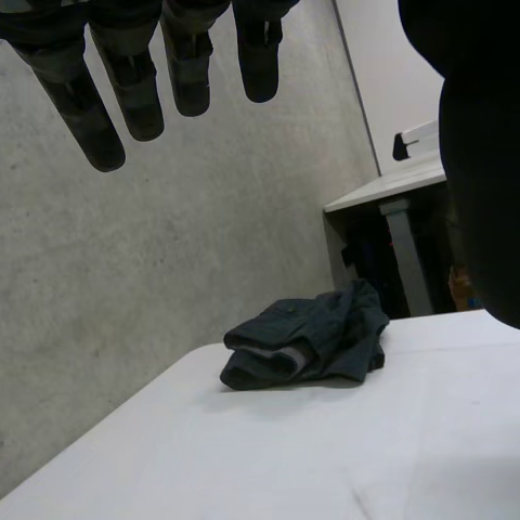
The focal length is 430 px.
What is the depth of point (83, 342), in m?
0.731
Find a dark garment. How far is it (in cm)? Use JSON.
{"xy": [304, 340], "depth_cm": 59.6}
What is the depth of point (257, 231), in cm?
129.7
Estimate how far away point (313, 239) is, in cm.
165.1
